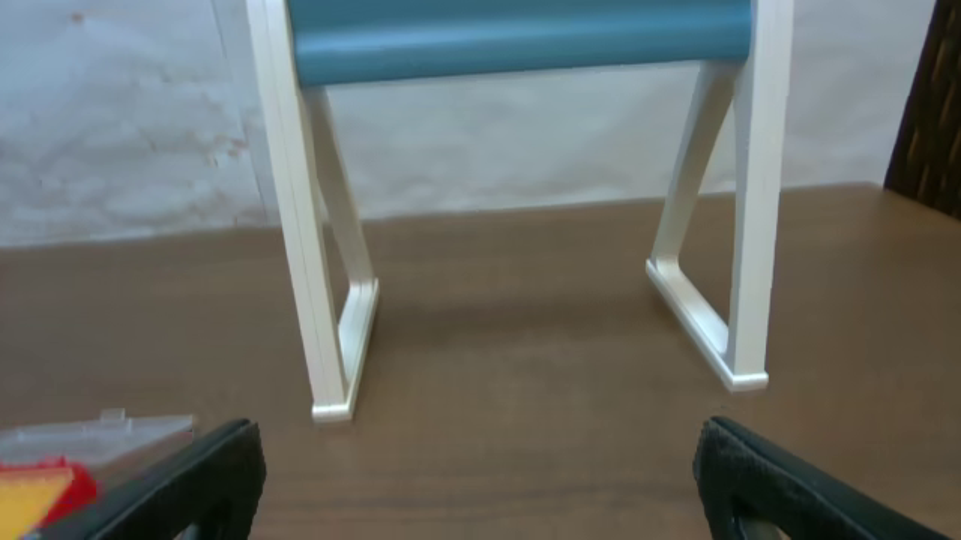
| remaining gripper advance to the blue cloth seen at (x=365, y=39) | 23 centimeters. |
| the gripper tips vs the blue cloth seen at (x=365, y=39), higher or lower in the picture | Lower. |
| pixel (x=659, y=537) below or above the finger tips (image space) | Below. |
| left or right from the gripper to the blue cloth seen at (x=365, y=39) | Left. |
